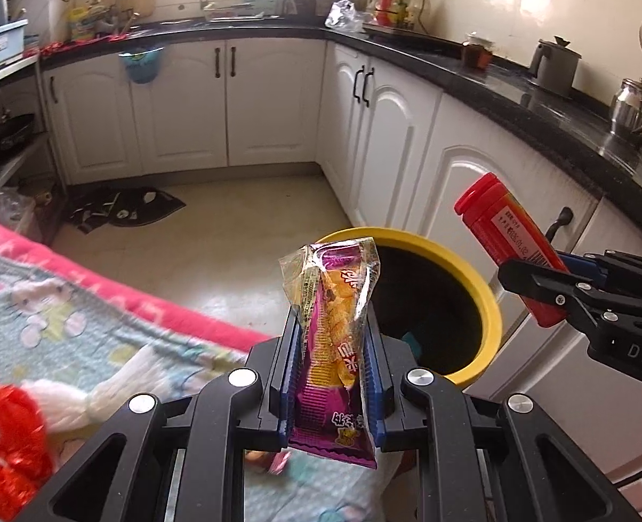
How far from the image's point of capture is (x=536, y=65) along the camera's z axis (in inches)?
24.57

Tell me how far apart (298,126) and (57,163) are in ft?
3.796

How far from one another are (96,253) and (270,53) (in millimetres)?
1052

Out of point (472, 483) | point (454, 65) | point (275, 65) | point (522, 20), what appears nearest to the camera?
point (472, 483)

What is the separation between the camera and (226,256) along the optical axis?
115.3 centimetres

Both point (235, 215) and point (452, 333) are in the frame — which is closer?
point (452, 333)

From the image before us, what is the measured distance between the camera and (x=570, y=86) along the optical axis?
630 mm

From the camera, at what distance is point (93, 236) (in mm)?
1134

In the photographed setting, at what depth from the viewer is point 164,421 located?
6.9cm

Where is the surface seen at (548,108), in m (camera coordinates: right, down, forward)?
(0.372, -0.241, 0.398)

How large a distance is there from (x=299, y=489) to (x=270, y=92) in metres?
1.359

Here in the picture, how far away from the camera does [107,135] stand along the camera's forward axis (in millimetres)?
1131

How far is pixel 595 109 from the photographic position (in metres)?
0.607

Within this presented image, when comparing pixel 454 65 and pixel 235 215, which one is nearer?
pixel 454 65

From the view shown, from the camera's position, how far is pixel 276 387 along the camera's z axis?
80mm

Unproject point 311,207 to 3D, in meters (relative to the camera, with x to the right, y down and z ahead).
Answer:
(-0.043, -0.228, 1.400)

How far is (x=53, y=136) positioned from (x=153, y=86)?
544 millimetres

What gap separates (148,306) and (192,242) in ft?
3.156

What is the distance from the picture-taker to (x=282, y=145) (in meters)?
1.420

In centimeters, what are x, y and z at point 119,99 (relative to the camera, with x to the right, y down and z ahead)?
(-83.5, -64.7, 104.3)

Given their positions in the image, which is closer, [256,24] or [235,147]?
[256,24]

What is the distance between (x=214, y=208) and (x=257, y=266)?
403 mm

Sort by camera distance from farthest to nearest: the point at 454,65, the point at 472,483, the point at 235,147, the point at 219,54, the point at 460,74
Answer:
the point at 235,147 → the point at 219,54 → the point at 454,65 → the point at 460,74 → the point at 472,483
